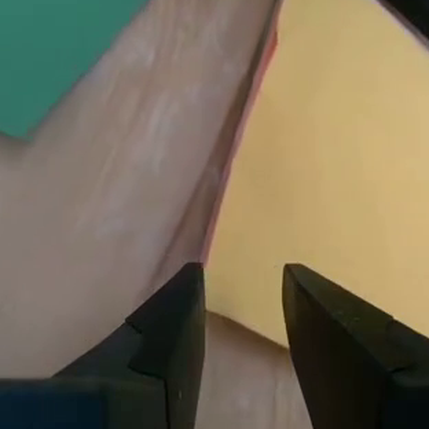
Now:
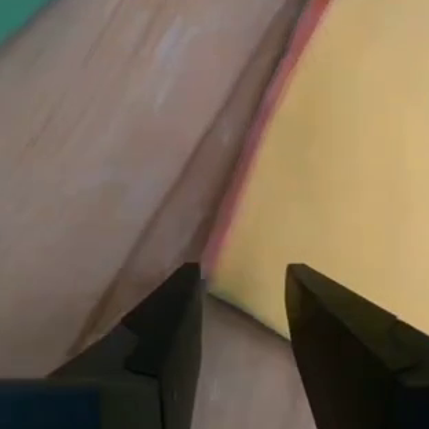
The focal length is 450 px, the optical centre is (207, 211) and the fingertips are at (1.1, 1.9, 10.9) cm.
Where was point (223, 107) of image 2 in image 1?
[209, 160]
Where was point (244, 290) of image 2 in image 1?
[239, 306]
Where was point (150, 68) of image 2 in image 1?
[146, 134]
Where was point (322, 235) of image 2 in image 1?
[303, 251]
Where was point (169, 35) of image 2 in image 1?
[158, 107]
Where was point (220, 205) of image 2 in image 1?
[208, 229]
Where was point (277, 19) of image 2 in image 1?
[243, 80]
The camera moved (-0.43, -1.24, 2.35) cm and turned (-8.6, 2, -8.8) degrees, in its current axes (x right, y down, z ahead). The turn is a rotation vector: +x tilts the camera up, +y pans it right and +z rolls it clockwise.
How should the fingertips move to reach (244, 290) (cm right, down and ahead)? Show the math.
In image 1: (239, 306)
Lens distortion: small
With the camera's turn undone = (239, 306) rotated by (8.6, -2, 8.8) degrees = (213, 240)
Parallax in y = 240 - 290 = -50 px
Pixels from centre = 240 - 211 = 29 px
Depth = (focal length * move down - pixels from centre * move ahead) / parallax = (450 * (-1.24) - 29 * 2.35) / (-50) = (-558 - 68.15) / (-50) = -626.15 / (-50) = 12.5 cm
Right of the camera = (x - centre x) * depth / focal length = (244 - 207) * 12.5 / 450 = 1.0 cm
Down from the camera = (y - centre y) * depth / focal length = (290 - 211) * 12.5 / 450 = 2.2 cm
From the fingertips = (right, down, depth) - fingertips = (1.0, 2.2, 12.5) - (1.1, 1.9, 10.9) = (-0.1, 0.3, 1.6) cm
If I closed now, would that point be between the fingertips? maybe
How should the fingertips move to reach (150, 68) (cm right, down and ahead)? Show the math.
In image 1: (146, 134)
Lens distortion: small
With the camera's turn undone = (146, 134) rotated by (8.6, -2, 8.8) degrees = (146, 52)
Parallax in y = 52 - 68 = -16 px
Pixels from centre = 52 - 211 = -159 px
Depth = (focal length * move down - pixels from centre * move ahead) / parallax = (450 * (-1.24) - (-159) * 2.35) / (-16) = (-558 - (-373.65)) / (-16) = -184.35 / (-16) = 11.5 cm
Right of the camera = (x - centre x) * depth / focal length = (150 - 207) * 11.5 / 450 = -1.5 cm
Down from the camera = (y - centre y) * depth / focal length = (68 - 211) * 11.5 / 450 = -3.7 cm
From the fingertips = (right, down, depth) - fingertips = (-1.5, -3.7, 11.5) - (1.1, 1.9, 10.9) = (-2.6, -5.6, 0.6) cm
If I closed now, would that point be between the fingertips? no
